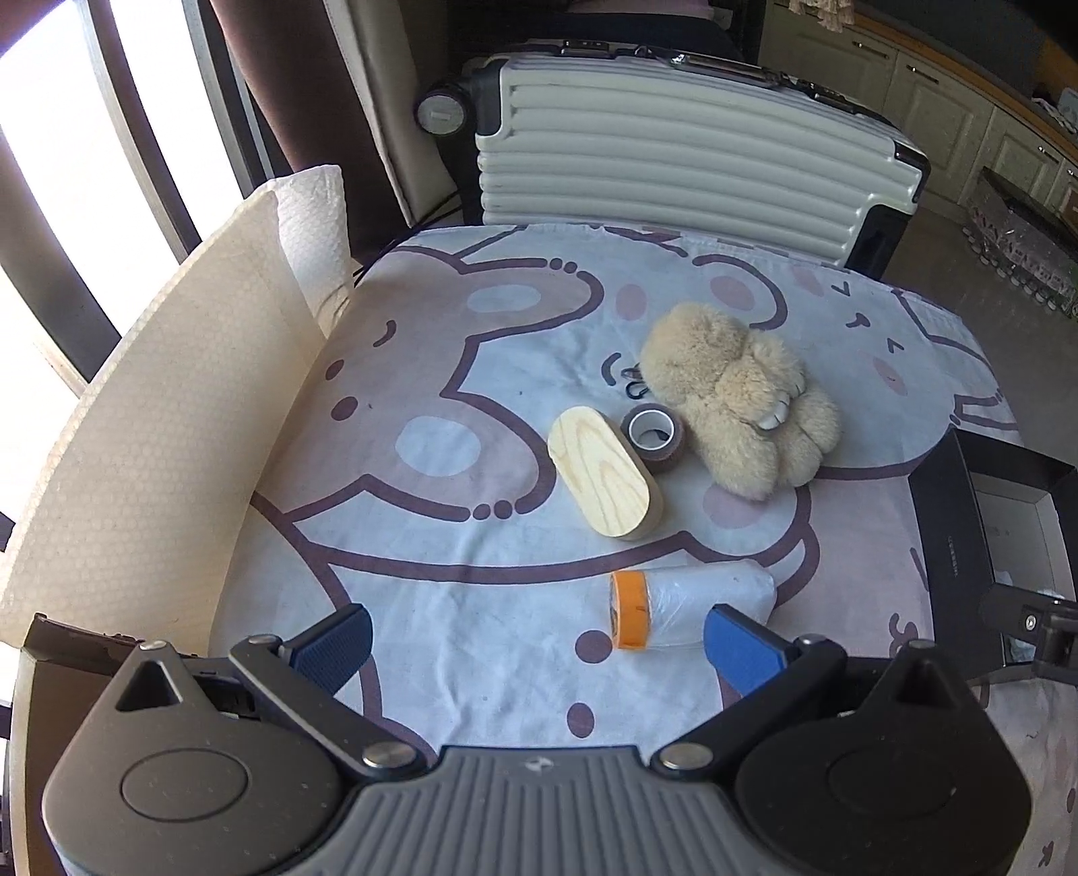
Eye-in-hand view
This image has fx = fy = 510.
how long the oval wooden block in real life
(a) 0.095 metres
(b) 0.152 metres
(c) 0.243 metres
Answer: (a)
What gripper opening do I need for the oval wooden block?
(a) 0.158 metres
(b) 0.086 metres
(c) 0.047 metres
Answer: (c)
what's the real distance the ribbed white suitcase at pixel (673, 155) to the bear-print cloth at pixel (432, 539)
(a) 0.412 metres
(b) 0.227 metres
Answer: (a)
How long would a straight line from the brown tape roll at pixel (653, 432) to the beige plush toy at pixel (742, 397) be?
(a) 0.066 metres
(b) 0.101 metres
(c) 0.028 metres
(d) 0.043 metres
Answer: (a)
